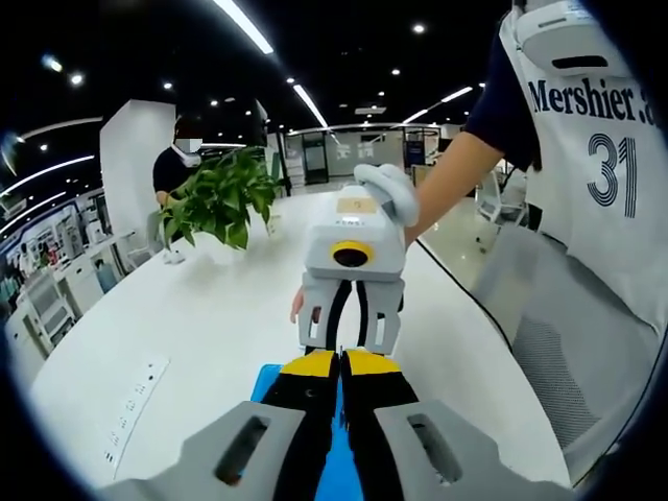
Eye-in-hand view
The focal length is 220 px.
Along the camera's viewing axis, pixel 243,237 is 56.4 cm out.
Given pixel 184,138 and pixel 474,132, the farther one from the lens is pixel 184,138.
The camera is separated from pixel 324,288 by 18.6 cm.
From where the picture was taken, pixel 378,303 is about 17.8 cm away.
Pixel 324,288 lies at a distance from pixel 294,354 of about 18.4 cm.
